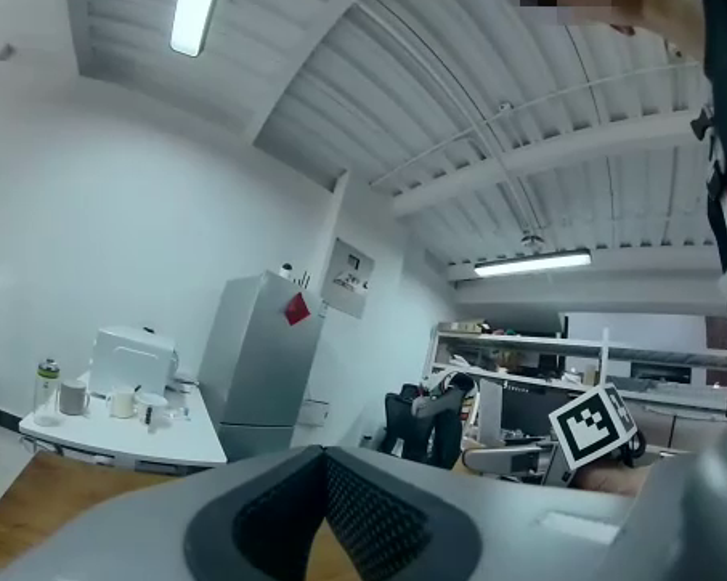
distance camera to pixel <350, 374>	2.16 meters
pixel <509, 365> camera distance	2.86 meters
pixel <263, 427> depth	1.18 meters
viewer distance to pixel <450, 323>	3.25 meters
pixel <190, 195> camera distance	1.52 meters
